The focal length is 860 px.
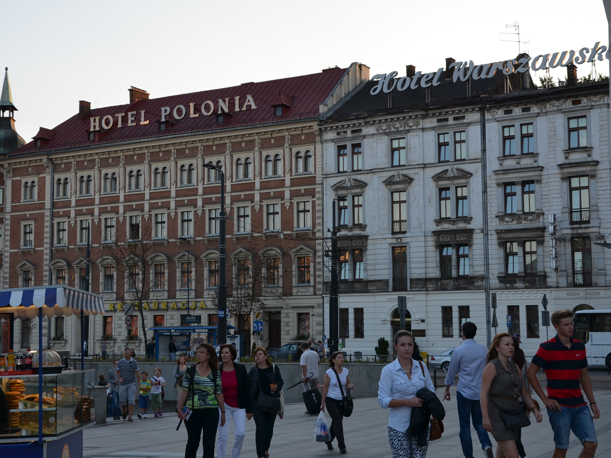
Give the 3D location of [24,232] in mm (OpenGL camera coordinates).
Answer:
(-22405, -259, -67716)

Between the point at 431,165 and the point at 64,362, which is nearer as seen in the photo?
the point at 64,362

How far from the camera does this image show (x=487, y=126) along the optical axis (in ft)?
171

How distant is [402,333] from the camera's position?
896 centimetres

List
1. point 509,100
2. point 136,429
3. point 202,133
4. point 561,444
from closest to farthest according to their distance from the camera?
point 561,444, point 136,429, point 509,100, point 202,133

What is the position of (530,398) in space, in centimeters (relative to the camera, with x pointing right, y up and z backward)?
(242, -183, -934)

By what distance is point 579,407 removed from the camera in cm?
958

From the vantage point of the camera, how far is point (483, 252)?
169 feet

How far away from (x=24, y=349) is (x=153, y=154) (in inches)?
1793

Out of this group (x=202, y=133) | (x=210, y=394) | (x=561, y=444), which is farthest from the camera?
(x=202, y=133)

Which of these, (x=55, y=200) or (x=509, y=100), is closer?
(x=509, y=100)

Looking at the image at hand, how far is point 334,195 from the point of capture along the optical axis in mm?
56297

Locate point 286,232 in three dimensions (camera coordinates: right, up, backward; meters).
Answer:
(-1.29, -0.24, -57.36)

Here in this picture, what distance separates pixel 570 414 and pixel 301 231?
156 ft

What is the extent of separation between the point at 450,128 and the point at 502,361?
44.8 m

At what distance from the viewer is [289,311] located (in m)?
56.7

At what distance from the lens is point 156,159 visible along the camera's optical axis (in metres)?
62.5

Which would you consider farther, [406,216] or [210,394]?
[406,216]

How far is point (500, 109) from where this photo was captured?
51.7 m

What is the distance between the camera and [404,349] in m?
8.77

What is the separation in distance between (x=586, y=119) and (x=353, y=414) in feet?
107

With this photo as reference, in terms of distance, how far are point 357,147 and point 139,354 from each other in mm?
21663

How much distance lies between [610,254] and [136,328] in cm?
3268
